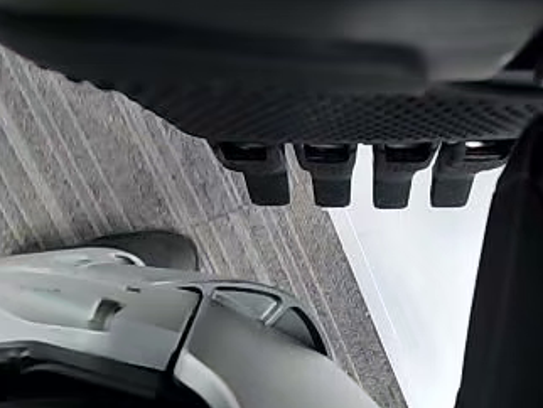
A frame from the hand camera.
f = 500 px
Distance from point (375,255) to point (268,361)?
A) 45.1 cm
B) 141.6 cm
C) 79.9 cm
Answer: A) 45.1 cm
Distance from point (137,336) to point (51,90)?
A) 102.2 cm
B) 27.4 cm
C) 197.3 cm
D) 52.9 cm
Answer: D) 52.9 cm
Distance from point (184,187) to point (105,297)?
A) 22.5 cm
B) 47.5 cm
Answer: B) 47.5 cm
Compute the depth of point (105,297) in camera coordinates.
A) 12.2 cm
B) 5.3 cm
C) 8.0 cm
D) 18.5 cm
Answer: A) 12.2 cm
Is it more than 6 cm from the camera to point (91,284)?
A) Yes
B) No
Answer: A) Yes
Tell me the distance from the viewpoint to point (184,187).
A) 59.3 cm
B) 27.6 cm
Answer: A) 59.3 cm
